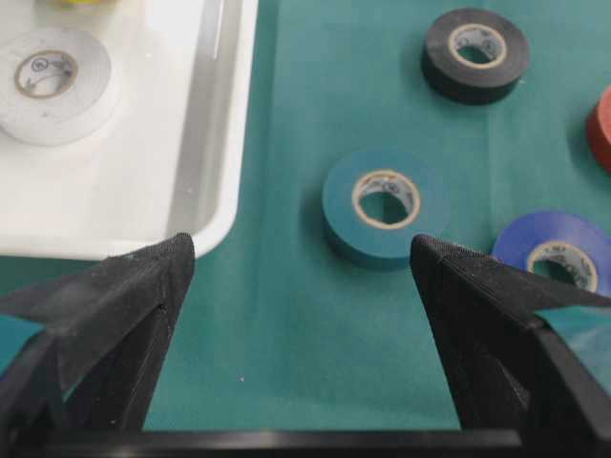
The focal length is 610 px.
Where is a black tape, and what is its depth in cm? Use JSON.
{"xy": [465, 81], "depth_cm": 37.3}
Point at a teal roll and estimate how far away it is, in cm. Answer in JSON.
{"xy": [374, 243], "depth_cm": 31.9}
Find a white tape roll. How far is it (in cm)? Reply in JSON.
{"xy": [58, 75], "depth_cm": 36.9}
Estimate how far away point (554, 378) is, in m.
0.090
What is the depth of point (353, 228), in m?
0.324
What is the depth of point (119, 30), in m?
0.402
